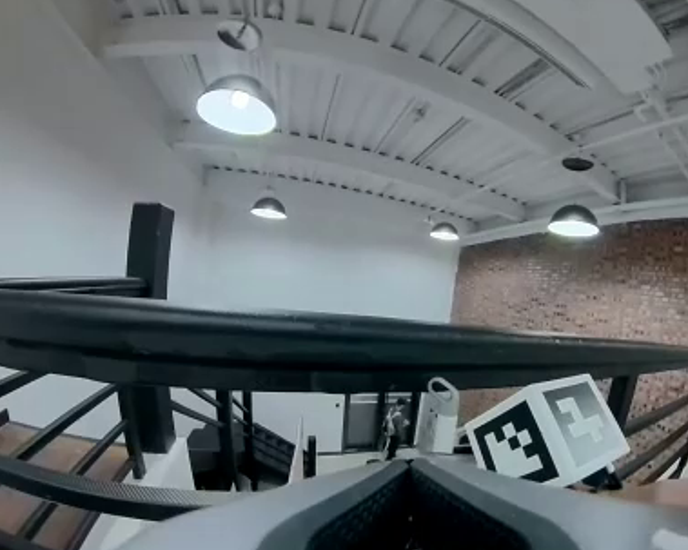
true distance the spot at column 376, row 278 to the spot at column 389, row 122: 3.2m
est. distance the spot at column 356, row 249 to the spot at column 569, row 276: 3.9m
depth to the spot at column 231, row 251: 5.2m
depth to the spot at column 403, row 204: 5.8m
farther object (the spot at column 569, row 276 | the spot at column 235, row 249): The spot at column 235, row 249
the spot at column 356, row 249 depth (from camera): 5.6m
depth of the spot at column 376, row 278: 5.7m
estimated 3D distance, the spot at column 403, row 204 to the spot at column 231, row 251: 3.6m
